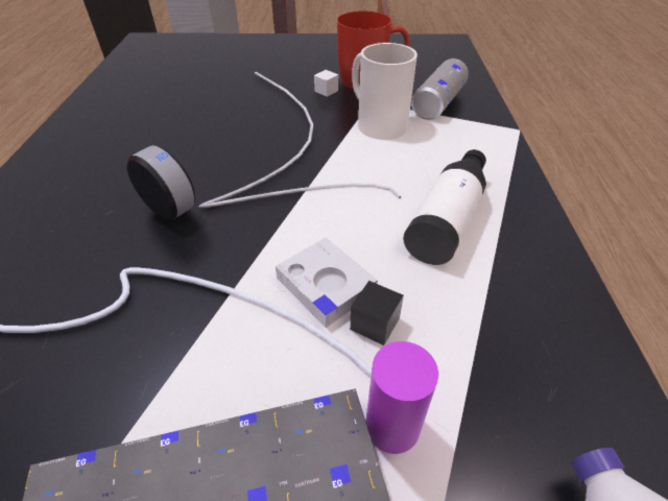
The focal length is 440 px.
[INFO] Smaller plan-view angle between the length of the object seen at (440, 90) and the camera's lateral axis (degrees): 61°
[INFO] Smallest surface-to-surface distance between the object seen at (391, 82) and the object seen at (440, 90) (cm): 1.9 centimetres
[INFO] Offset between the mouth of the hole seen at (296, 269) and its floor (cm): 0.6 centimetres
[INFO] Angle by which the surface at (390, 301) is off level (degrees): 0°
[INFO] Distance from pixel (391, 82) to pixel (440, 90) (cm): 11.3 centimetres
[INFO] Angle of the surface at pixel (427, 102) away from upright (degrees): 0°
